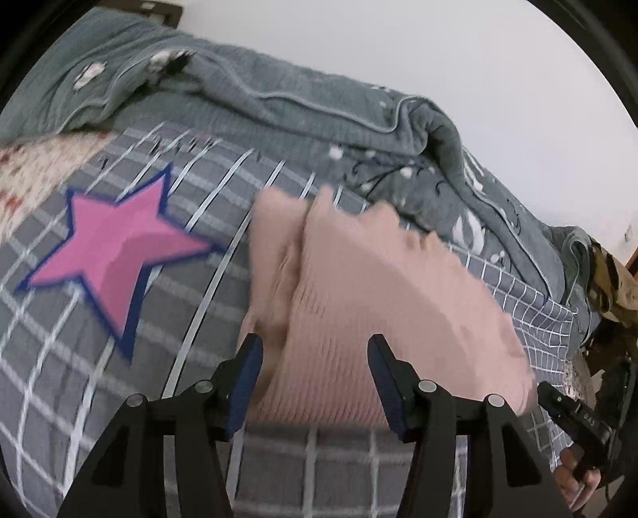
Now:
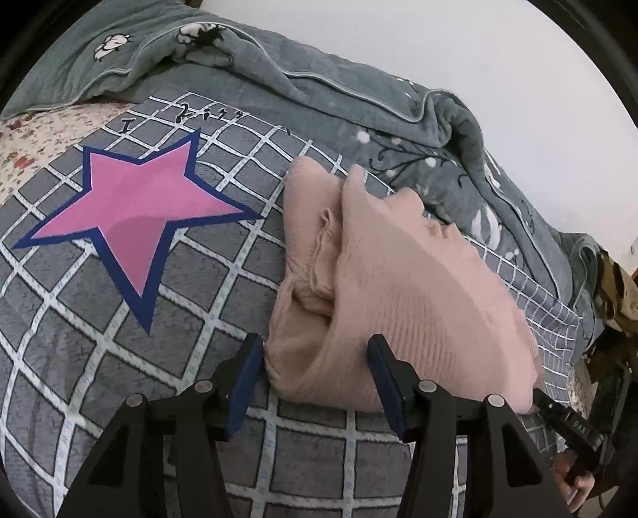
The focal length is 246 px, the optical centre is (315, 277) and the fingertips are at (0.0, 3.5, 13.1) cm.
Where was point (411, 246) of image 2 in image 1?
[376, 265]
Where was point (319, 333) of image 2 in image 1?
[276, 362]
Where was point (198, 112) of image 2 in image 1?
[169, 147]
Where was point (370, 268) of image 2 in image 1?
[328, 295]
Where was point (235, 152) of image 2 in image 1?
[204, 187]
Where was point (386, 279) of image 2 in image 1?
[345, 304]
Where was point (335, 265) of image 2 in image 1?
[292, 296]
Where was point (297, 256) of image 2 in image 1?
[260, 290]
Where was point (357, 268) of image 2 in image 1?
[313, 297]
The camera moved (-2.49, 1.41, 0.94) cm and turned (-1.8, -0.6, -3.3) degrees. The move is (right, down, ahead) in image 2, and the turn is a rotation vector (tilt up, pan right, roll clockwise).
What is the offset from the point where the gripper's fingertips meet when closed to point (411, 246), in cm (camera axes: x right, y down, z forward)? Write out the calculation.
Match in image 1: (376, 265)
Lens distortion: too large to triangulate
Estimated depth ≈ 16.8 cm
Right of the camera ≈ 7.0 cm
Down from the camera ≈ -2.3 cm
From the fingertips = (right, down, depth) − fingertips = (7.0, -2.3, 16.8) − (0.0, 3.5, 13.1) = (7.0, -5.8, 3.7) cm
Would the fingertips close on that exact spot? no
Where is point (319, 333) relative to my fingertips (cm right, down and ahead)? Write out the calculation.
Match in image 1: (276, 362)
Lens distortion: small
With the camera's turn undone = (276, 362) rotated by (1.8, 0.6, 3.3) degrees = (274, 351)
Disparity in x = 274 − 319 = -45 px
Pixels from centre = 274 − 315 = -41 px
Depth = (focal length × move right − pixels from centre × move ahead) ÷ disparity = (246 × (-2.49) − (-41) × 0.94) ÷ (-45) = (-612.54 − (-38.54)) ÷ (-45) = -574 ÷ (-45) = 12.8 cm
Right of the camera = (x − centre x) × depth ÷ focal length = (319 − 315) × 12.8 ÷ 246 = 0.2 cm
Down from the camera = (y − centre y) × depth ÷ focal length = (333 − 277) × 12.8 ÷ 246 = 2.9 cm
From the fingertips = (right, down, depth) − fingertips = (0.2, 2.9, 12.8) − (0.0, 3.5, 13.1) = (0.2, -0.6, -0.3) cm
Would the fingertips close on that exact spot? yes
